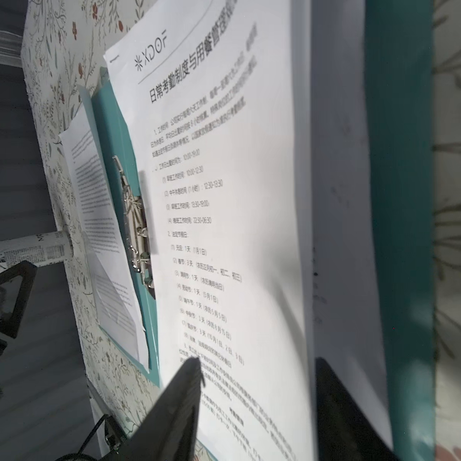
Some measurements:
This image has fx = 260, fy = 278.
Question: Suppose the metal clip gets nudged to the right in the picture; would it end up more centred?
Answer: yes

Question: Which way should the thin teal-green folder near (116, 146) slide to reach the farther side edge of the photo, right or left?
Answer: right

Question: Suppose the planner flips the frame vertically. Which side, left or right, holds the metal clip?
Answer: left

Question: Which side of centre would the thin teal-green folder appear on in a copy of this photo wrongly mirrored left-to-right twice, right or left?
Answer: left

